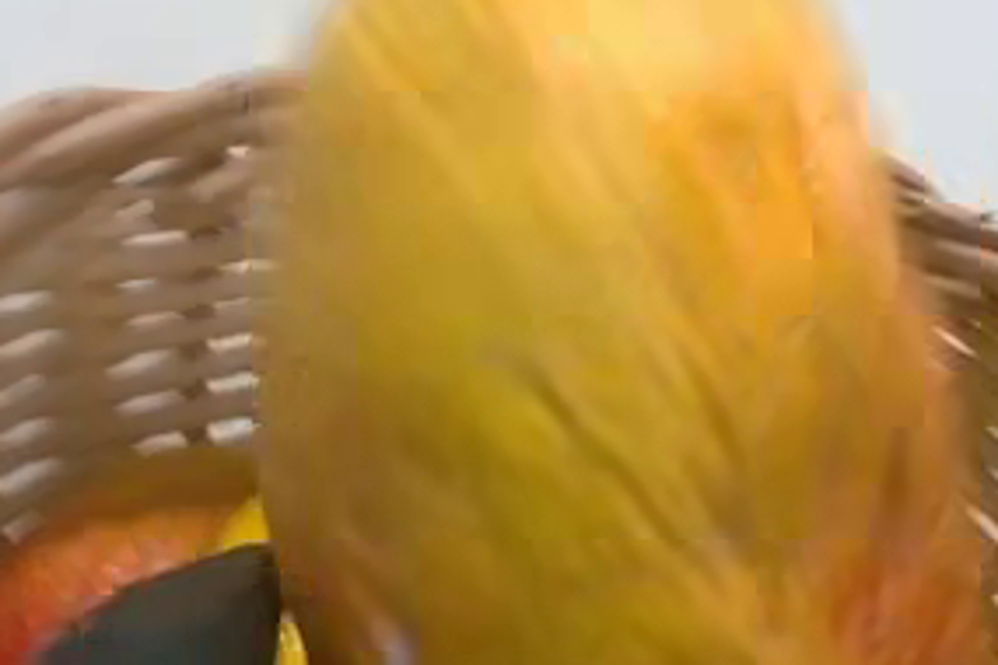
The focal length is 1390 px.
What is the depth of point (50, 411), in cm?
20.1
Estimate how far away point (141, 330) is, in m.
0.202
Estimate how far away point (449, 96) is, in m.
0.082
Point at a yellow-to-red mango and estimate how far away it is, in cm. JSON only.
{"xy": [614, 463], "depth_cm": 7.7}
